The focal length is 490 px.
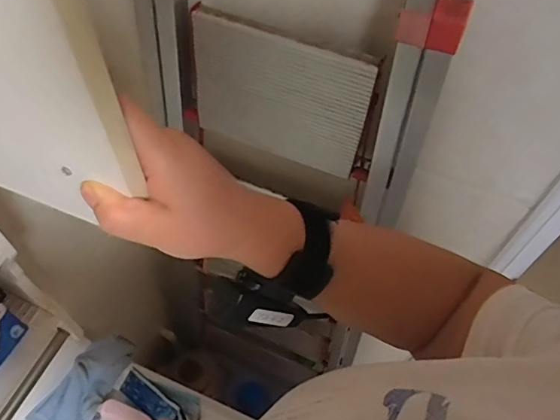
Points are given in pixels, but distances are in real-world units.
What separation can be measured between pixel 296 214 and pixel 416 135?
0.289 m

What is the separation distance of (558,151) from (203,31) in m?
0.444

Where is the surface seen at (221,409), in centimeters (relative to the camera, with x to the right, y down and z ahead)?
(-11.0, 37.4, 91.0)

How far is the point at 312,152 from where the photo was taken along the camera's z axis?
2.117 ft

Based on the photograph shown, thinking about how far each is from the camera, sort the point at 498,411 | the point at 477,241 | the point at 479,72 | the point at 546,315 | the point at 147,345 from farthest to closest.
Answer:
the point at 147,345
the point at 477,241
the point at 479,72
the point at 546,315
the point at 498,411

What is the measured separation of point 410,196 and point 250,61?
27.8cm

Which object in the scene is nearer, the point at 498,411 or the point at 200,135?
the point at 498,411

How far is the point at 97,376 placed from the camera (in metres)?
0.919

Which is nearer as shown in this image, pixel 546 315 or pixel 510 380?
pixel 510 380

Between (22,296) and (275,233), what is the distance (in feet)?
1.735

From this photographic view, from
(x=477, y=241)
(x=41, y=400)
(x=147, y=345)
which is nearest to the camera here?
(x=477, y=241)

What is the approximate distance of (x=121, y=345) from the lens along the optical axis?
3.208 ft

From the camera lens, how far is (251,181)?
2.590ft

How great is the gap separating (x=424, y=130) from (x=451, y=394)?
351 mm

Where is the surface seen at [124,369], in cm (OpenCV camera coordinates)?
(-30.5, 31.4, 94.4)

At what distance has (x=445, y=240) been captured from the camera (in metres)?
0.720

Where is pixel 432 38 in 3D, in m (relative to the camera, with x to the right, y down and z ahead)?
(0.138, -0.155, 0.449)

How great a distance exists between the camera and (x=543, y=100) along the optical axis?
0.542 meters

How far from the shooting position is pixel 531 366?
266 mm

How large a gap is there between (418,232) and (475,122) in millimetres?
192

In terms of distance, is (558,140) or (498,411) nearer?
(498,411)

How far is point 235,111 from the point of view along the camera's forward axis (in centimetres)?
64.0

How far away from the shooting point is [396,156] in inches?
23.57
